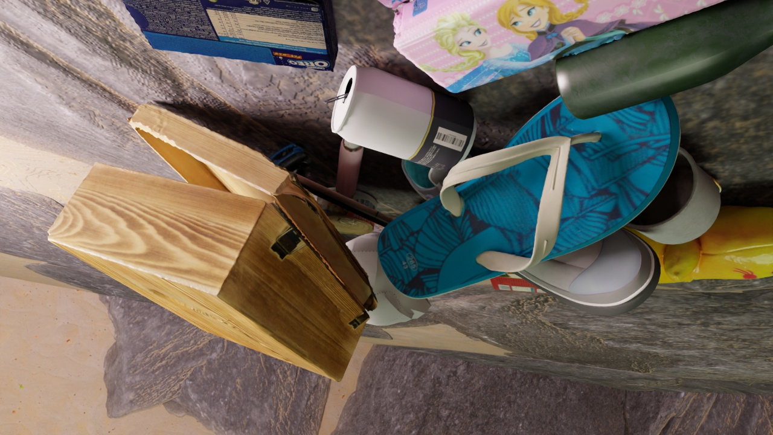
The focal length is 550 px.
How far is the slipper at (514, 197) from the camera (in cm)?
46.8
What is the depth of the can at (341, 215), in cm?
76.9
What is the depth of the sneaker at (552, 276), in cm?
53.7
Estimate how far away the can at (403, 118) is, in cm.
47.4
